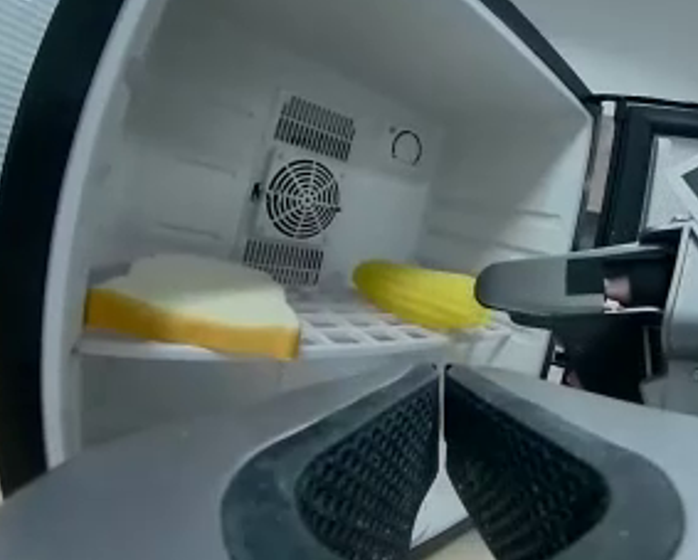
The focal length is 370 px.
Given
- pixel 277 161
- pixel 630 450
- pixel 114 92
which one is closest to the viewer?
pixel 630 450

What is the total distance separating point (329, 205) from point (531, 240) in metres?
0.214

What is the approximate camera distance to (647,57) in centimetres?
177.7

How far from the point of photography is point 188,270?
0.861 feet

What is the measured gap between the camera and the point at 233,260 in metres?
0.366

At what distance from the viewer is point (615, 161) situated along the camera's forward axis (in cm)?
27.1

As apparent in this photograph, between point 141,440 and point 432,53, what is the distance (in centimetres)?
28.8

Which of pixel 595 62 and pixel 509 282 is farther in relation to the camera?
pixel 595 62

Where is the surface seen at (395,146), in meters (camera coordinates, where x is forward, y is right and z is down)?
(0.420, 0.053, -0.157)

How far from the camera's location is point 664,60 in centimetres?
170.4

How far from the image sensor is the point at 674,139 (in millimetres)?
234

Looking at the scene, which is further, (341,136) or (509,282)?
(341,136)

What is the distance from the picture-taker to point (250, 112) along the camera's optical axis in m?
0.325

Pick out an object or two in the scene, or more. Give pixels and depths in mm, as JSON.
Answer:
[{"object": "yellow corn", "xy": [418, 294], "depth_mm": 317}]

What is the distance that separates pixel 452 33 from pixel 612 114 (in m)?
0.192

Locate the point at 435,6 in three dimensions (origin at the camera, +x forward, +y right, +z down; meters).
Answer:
(0.182, 0.047, -0.166)

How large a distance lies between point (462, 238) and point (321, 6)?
0.961 ft

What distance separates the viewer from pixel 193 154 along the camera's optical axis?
1.030 ft
